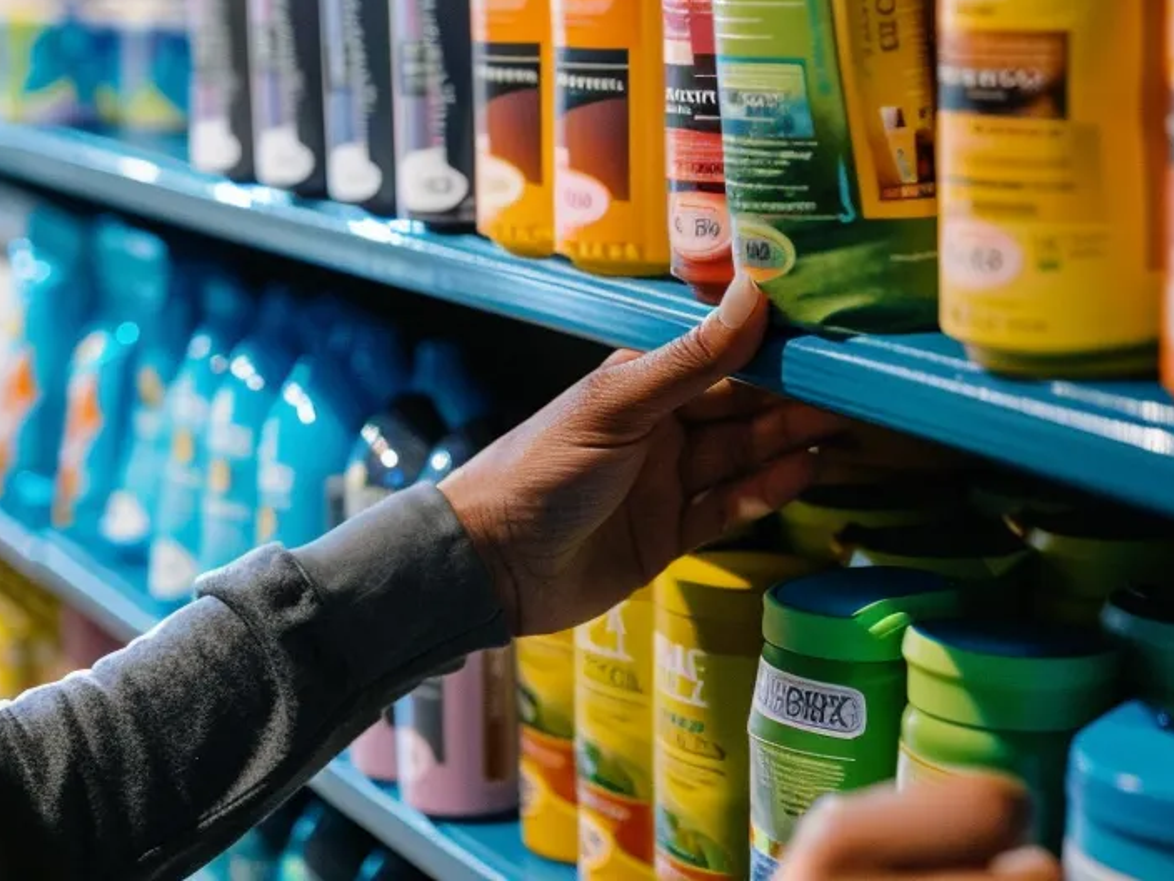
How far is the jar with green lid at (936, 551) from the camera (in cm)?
129.5
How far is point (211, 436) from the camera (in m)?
2.09
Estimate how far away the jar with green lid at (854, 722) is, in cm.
119.8
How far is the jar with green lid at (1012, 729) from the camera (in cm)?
108.5
